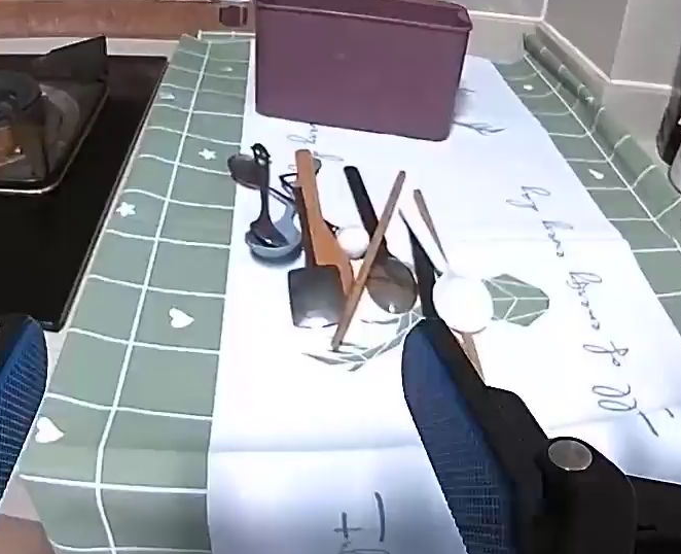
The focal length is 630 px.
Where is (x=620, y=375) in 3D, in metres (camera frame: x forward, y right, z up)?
(0.357, 0.171, -0.065)

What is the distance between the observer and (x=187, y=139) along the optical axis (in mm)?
510

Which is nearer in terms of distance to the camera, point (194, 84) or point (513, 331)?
point (513, 331)

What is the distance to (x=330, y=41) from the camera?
51.1cm

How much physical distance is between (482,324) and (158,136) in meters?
0.31

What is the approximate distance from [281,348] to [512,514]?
281 millimetres

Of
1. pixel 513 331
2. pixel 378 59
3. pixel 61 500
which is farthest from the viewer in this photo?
pixel 378 59

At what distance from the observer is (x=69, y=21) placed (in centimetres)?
66.9

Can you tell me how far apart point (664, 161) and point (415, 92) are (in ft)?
0.93

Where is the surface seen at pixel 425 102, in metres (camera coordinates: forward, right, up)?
(0.539, 0.077, 0.150)

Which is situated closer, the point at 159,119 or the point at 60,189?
the point at 60,189

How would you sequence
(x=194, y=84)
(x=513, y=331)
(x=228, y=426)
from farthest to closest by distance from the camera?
(x=194, y=84), (x=513, y=331), (x=228, y=426)

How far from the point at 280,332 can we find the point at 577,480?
29.0 cm

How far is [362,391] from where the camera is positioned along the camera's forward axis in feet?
1.10

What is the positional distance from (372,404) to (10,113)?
36.6 cm

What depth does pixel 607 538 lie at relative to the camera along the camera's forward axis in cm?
6.9

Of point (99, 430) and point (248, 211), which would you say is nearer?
point (99, 430)

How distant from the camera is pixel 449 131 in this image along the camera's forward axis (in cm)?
56.3

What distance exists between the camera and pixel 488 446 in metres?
0.09

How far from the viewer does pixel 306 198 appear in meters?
0.44

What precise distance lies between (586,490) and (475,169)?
476 millimetres

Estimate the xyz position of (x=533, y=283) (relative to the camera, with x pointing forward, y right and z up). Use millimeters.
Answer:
(418, 132, -8)

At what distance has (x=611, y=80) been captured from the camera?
0.59 metres
